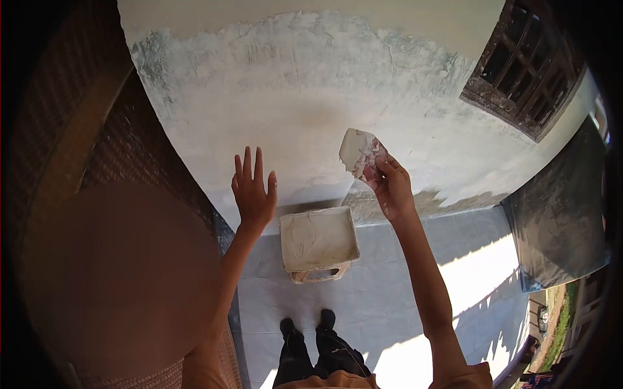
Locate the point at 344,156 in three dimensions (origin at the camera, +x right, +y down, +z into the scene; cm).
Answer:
(5.7, -7.4, 33.1)

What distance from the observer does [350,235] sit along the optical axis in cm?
96.0

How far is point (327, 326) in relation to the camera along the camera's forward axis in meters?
1.088

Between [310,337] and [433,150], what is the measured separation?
127.2 centimetres

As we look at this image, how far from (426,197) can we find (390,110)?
87.4 centimetres

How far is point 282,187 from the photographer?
849mm

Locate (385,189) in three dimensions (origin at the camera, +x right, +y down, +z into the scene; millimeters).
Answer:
(138, -18, 350)

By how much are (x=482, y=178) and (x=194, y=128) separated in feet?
5.117

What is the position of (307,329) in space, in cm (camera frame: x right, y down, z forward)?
(-2.1, 86.2, 112.2)

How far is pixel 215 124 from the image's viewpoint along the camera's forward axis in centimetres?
49.8

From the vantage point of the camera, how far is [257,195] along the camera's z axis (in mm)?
393

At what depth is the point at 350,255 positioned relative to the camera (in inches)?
36.22

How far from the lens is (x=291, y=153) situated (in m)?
0.678

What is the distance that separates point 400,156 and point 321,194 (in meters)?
0.423

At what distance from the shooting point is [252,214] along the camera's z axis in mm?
391

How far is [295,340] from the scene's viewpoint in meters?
1.047

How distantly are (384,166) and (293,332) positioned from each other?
3.998 feet

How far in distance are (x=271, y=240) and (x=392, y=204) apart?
3.774 ft
